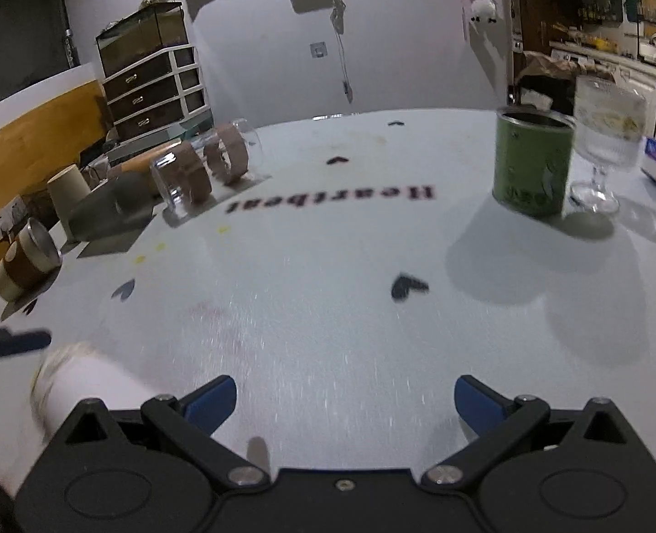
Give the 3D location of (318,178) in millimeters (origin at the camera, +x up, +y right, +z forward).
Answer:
(101, -11, 381)

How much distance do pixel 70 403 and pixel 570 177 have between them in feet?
1.70

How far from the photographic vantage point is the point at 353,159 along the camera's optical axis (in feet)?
1.34

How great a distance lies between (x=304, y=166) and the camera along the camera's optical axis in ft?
1.38

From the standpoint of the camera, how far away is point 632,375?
0.12 metres

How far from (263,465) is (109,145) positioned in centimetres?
144.0

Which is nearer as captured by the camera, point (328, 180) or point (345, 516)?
point (345, 516)

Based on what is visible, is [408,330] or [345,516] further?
[408,330]

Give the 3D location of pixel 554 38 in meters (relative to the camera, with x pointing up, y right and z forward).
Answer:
(2.119, 1.962, 2.017)

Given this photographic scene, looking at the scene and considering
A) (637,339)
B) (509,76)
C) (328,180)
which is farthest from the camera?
(509,76)

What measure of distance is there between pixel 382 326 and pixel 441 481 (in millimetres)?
145

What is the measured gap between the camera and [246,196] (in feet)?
1.25

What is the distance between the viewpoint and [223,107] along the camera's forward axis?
120.8 centimetres

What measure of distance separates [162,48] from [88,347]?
43.96 inches

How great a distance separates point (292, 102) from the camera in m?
1.17

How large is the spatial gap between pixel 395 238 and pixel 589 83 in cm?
23.8

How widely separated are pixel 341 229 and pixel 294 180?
0.441 feet

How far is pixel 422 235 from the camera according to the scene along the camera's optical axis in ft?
0.85

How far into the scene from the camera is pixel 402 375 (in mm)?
166

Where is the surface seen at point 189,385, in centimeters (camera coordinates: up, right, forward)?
(-7.0, -8.5, 18.4)

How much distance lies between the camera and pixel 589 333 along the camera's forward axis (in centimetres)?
15.5

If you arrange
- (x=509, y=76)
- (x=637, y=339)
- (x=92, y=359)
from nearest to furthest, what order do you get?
1. (x=637, y=339)
2. (x=92, y=359)
3. (x=509, y=76)

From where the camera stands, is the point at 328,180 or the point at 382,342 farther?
the point at 328,180
